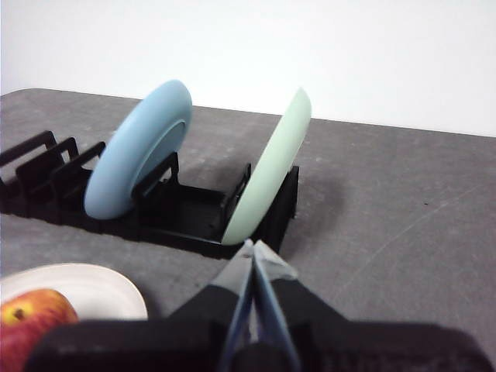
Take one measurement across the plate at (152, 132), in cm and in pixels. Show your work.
Physical size ≈ 18.1 cm
Opposite edges: (87, 213), (187, 90)
Apparent size = √((187 - 87)² + (213 - 90)²) = 159 px
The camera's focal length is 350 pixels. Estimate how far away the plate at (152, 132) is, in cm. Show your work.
Depth = focal length · physical size / apparent size = 350 · 18.1 / 159 = 39.8 cm
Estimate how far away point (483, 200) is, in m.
0.519
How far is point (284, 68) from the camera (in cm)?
76.7
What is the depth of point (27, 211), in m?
0.476
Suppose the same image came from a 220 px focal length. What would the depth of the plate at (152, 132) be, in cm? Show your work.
Depth = focal length · physical size / apparent size = 220 · 18.1 / 159 = 25.0 cm
